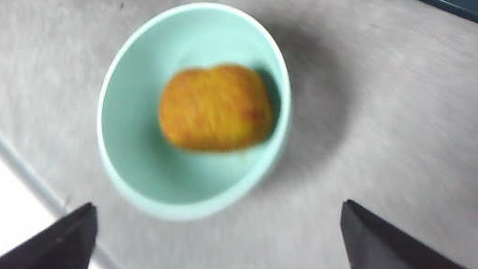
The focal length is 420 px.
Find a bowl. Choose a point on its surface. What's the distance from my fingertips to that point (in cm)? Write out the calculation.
Where the fingertips would meet: pixel (221, 215), depth: about 12.3 cm
Bowl: pixel (175, 185), depth: about 25.9 cm
Ahead = object depth - fingertip depth = 25.9 - 12.3 = 13.6 cm
Right of the fingertips: about -2.8 cm
Down from the fingertips: about 1.4 cm
Total distance = sqrt(ahead^2 + right^2 + down^2) = sqrt(13.6^2 + (-2.8)^2 + 1.4^2) = 14.0 cm
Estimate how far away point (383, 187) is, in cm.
23.5
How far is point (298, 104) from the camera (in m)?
0.266
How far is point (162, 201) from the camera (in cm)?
23.7
